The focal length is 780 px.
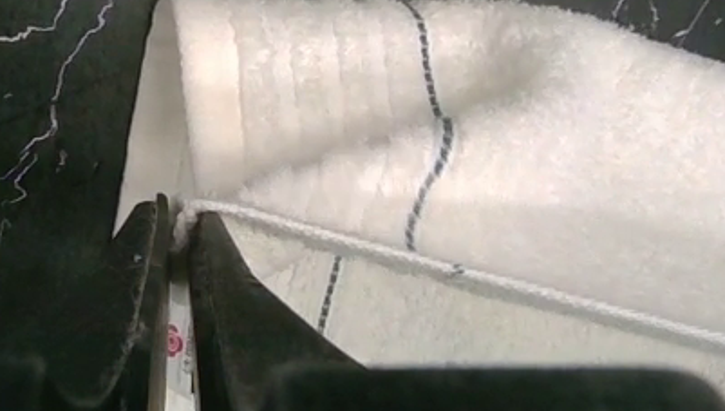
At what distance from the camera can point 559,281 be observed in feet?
0.868

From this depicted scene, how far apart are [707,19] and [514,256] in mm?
104

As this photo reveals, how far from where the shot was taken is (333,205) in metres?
0.220

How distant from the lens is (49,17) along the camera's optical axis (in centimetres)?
21.4

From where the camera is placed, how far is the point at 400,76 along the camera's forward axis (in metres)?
0.228

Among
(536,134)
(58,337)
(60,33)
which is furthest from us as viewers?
(536,134)

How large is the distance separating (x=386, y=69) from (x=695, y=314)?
136 millimetres

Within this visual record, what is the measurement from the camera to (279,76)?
20.5 centimetres

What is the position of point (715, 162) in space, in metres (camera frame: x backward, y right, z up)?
(-0.276, 0.109, 0.015)

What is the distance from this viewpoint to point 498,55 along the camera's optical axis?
0.245 m

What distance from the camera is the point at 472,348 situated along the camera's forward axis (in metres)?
0.258

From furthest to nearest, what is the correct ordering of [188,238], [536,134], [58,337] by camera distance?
[536,134] > [188,238] > [58,337]

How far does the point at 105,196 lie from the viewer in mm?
228

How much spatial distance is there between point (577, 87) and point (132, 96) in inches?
5.29

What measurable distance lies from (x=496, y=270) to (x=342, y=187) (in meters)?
0.059

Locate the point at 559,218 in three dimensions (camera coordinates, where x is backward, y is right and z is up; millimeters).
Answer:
(-260, 59, -3)

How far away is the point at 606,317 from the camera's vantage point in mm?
275

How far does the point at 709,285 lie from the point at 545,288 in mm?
62

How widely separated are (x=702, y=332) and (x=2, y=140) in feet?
0.762

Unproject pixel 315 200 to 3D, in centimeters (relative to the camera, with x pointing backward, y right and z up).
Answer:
(-21.8, -1.4, 0.2)

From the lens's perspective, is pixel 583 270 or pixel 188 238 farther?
pixel 583 270

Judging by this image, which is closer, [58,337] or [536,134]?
[58,337]

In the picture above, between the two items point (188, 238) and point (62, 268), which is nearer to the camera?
point (188, 238)
